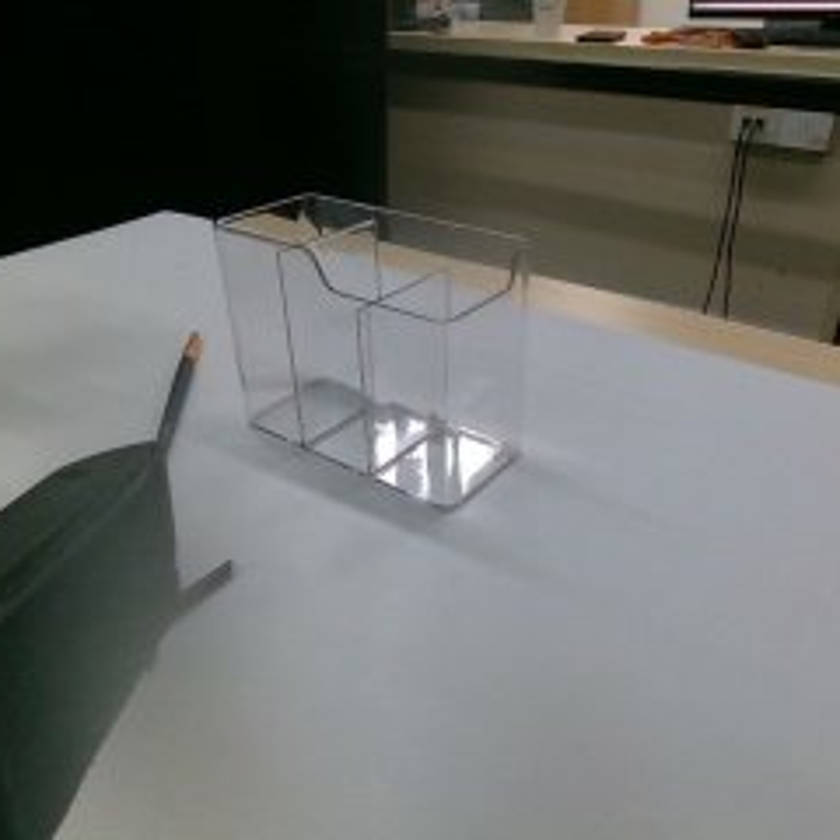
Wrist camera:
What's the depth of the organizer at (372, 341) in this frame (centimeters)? 29.2 centimeters
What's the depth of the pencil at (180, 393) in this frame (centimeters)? 39.4 centimeters
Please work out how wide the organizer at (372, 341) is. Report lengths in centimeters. 13.1 centimeters
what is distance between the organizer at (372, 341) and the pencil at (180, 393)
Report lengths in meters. 0.153 meters
